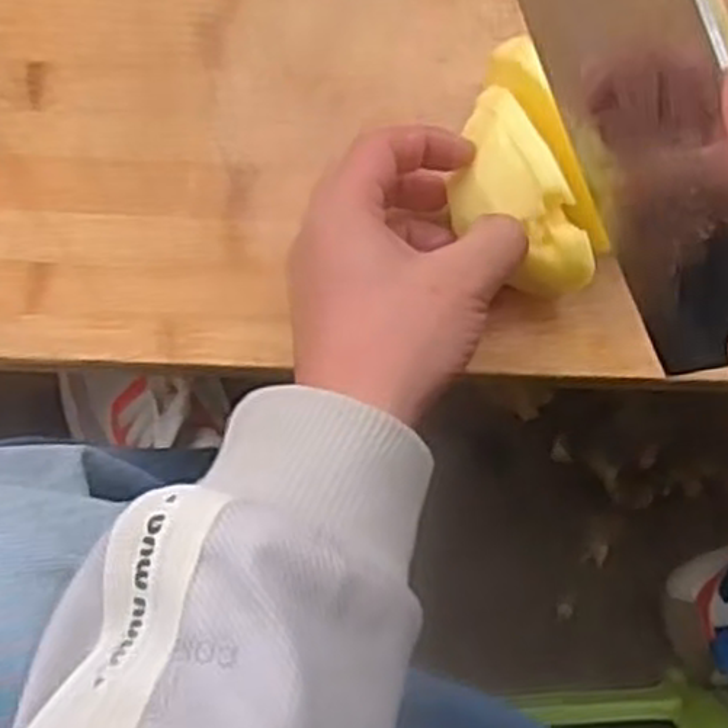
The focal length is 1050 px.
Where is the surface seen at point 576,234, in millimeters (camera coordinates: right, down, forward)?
(81, -49, 395)

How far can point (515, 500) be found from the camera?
0.778 meters

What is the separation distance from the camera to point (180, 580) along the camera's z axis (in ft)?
0.998

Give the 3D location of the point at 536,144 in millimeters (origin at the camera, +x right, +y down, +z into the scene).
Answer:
(66, -82, 395)

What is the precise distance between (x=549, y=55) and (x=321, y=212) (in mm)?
97

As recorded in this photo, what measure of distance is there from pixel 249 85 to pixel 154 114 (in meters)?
0.042

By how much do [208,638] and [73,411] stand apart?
1.668ft

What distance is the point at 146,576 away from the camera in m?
0.312

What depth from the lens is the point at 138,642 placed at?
307mm

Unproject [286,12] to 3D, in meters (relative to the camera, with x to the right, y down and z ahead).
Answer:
(-0.032, -0.151, 0.464)

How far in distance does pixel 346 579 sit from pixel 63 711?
87 mm

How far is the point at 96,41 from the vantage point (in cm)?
46.7

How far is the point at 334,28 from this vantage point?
46.1 cm

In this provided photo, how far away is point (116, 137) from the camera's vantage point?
460mm

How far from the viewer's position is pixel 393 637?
0.326m

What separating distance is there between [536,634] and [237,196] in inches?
18.27

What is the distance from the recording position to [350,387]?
1.131 feet
